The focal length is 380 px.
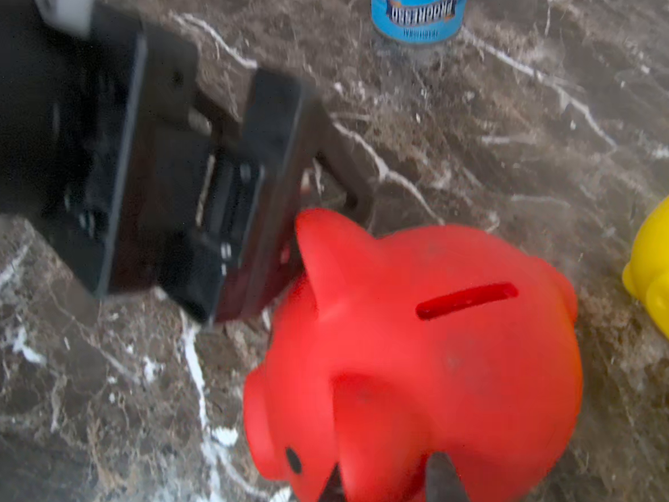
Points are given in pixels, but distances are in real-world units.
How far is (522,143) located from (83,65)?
0.263 meters

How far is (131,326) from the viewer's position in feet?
0.749

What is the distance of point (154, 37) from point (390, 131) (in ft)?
0.707

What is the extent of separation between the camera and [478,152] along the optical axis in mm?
270

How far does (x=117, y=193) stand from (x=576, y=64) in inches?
14.37

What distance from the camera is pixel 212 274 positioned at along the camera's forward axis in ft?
0.366

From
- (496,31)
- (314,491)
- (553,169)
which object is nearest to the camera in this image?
(314,491)

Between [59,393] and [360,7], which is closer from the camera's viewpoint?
[59,393]

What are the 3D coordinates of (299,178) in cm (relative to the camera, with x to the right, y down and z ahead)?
(-0.9, -1.8, 10.8)

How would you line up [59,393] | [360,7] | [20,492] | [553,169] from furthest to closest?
1. [360,7]
2. [553,169]
3. [59,393]
4. [20,492]

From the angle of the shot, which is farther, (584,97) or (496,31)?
(496,31)

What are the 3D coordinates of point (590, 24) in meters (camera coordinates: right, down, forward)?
(0.245, -0.201, 0.336)

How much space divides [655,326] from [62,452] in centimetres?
31.9

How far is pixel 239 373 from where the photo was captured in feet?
0.686

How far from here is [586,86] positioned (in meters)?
0.297

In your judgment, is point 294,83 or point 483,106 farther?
point 483,106

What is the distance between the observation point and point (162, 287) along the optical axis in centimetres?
11.9

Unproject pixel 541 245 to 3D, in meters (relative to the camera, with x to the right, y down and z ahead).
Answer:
(0.134, -0.003, 0.229)

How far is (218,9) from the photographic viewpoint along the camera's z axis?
37.2 centimetres

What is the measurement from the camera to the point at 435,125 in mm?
286

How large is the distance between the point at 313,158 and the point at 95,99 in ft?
0.183

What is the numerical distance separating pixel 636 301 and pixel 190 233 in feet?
0.795

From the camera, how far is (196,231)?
114 millimetres
